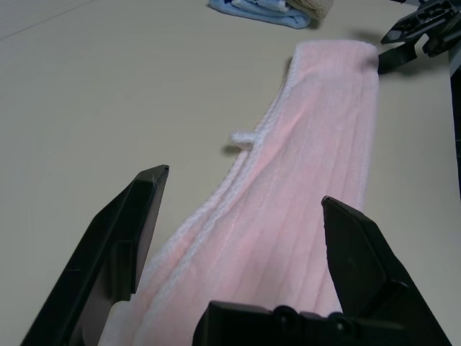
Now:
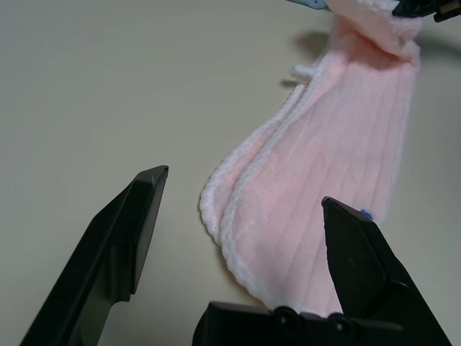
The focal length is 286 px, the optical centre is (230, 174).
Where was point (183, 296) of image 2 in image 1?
out of view
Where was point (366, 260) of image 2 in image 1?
on the gripper
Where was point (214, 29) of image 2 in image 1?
[171, 95]
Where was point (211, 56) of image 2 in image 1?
[164, 129]
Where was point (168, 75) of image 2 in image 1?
[118, 156]
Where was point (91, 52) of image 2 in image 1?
[47, 134]
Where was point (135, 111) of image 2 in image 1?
[81, 203]
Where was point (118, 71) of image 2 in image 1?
[70, 155]
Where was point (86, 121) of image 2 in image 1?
[32, 218]
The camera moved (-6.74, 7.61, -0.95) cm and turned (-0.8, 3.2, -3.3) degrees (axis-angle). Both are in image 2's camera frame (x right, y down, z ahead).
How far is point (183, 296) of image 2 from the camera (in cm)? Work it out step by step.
Match in image 1: out of view, so can't triangulate
Depth by eye ≈ 17.7 cm
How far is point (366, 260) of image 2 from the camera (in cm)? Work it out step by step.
Match in image 1: it moves with the camera, so can't triangulate
Depth by eye ≈ 9.1 cm
